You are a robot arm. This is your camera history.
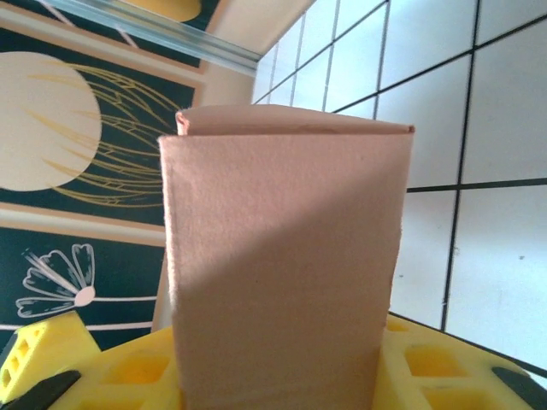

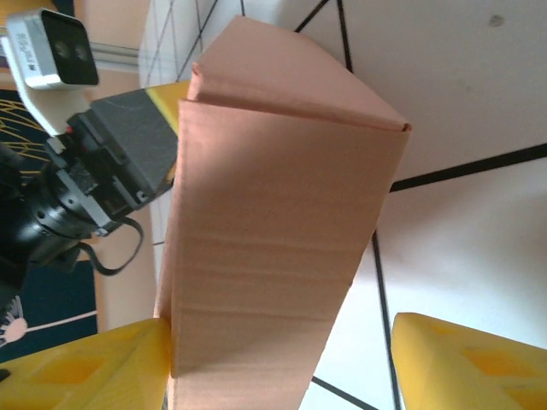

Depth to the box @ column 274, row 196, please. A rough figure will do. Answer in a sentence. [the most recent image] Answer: In camera coordinates, the box @ column 274, row 196 has a depth of 7 cm.
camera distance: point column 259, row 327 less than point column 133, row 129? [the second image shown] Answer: Yes
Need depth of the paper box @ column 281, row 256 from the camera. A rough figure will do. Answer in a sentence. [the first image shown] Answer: The picture puts the paper box @ column 281, row 256 at a depth of 5 cm.
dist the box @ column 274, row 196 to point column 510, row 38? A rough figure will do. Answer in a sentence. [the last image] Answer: The 3D distance between the box @ column 274, row 196 and point column 510, row 38 comes to 9 cm.
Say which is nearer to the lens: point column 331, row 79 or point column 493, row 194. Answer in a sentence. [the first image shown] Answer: In the comparison between point column 331, row 79 and point column 493, row 194, the closer to the camera is point column 493, row 194.
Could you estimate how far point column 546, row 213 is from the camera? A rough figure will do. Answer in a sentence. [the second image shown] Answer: The distance between the lens and point column 546, row 213 is 9 cm.
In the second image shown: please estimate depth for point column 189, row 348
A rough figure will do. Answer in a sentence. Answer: The picture puts point column 189, row 348 at a depth of 9 cm.
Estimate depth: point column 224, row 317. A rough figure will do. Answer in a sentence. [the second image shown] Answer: Point column 224, row 317 lies at roughly 8 cm from the camera.
